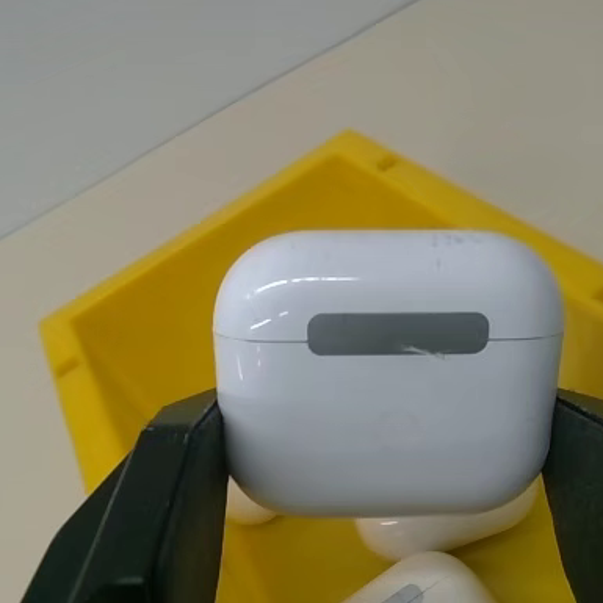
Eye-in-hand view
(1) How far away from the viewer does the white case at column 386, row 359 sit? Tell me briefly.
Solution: About 3.3 inches.
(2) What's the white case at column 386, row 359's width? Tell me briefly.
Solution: Somewhere near 1.9 inches.
